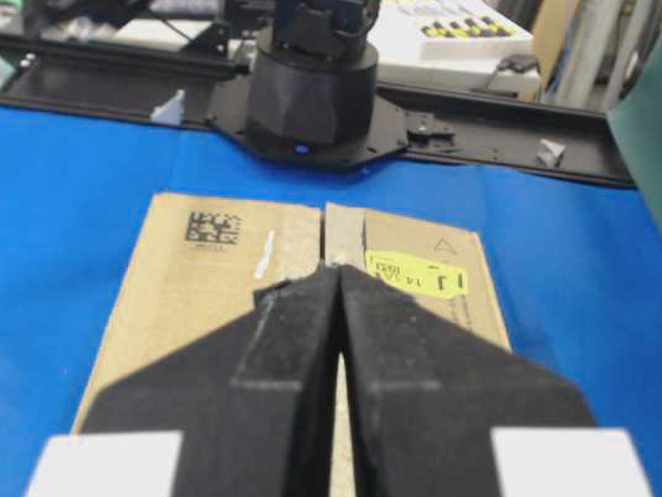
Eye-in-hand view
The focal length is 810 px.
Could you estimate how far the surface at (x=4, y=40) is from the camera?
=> 36.8 in
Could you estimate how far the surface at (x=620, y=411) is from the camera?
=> 21.6 in
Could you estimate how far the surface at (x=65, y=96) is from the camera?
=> 33.1 in
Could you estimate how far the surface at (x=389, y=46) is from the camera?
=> 47.5 in
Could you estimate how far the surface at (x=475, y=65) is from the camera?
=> 47.9 in
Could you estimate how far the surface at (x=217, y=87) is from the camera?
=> 34.0 in
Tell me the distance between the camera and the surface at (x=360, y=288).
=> 5.6 in
